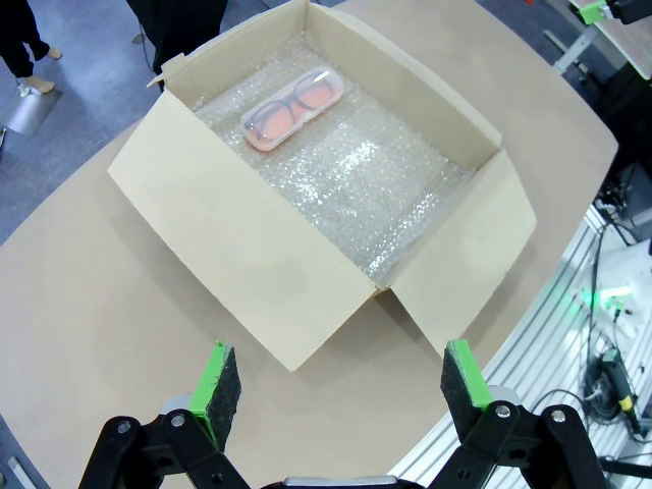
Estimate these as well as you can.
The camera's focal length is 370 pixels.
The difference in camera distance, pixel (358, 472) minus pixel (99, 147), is -39in.
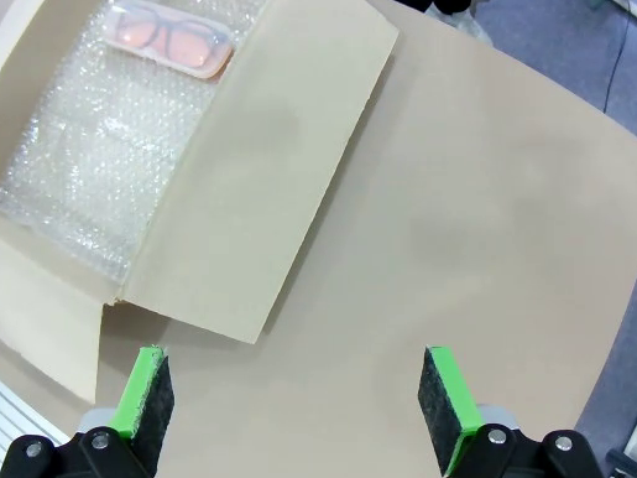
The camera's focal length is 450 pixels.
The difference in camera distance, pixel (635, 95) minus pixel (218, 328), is 36in.
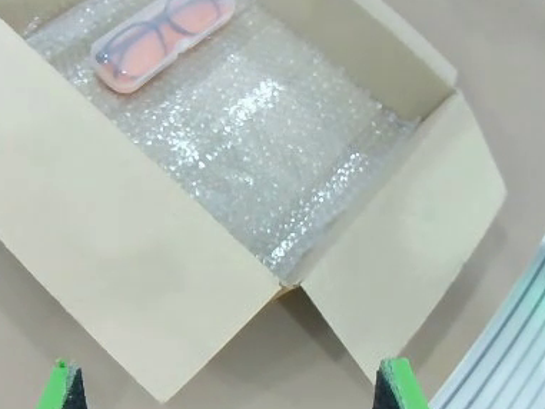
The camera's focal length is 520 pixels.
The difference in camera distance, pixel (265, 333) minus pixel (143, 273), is 3in.
